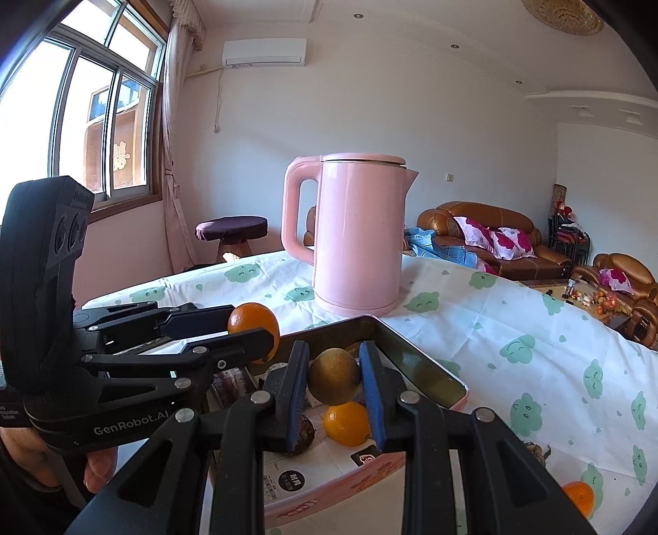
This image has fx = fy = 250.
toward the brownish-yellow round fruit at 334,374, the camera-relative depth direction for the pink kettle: closer
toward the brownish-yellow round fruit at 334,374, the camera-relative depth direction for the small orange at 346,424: closer
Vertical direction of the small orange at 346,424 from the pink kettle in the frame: down
